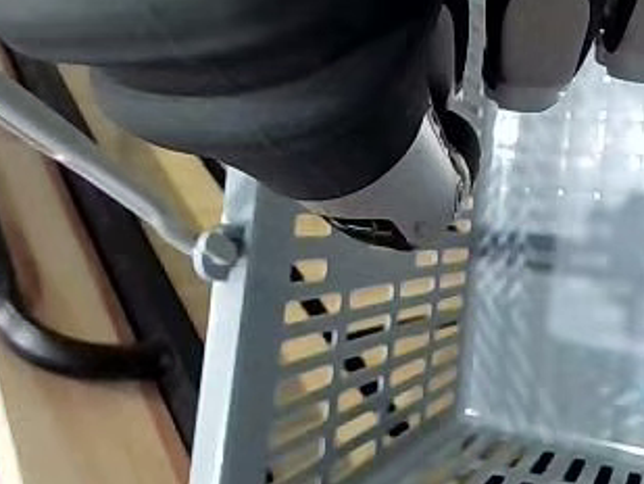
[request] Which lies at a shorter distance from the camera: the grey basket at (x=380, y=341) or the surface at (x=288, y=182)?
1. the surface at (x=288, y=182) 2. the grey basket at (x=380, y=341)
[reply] 1. the surface at (x=288, y=182)
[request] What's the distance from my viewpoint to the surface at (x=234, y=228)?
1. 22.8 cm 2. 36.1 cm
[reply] 1. 22.8 cm
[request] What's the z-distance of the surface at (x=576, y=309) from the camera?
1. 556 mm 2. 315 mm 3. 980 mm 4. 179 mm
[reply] 2. 315 mm
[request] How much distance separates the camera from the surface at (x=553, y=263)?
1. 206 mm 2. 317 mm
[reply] 2. 317 mm
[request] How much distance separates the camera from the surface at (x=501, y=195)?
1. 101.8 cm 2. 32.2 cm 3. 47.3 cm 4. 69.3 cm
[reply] 2. 32.2 cm
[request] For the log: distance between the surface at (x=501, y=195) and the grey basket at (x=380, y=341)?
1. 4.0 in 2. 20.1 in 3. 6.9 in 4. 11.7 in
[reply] 1. 4.0 in
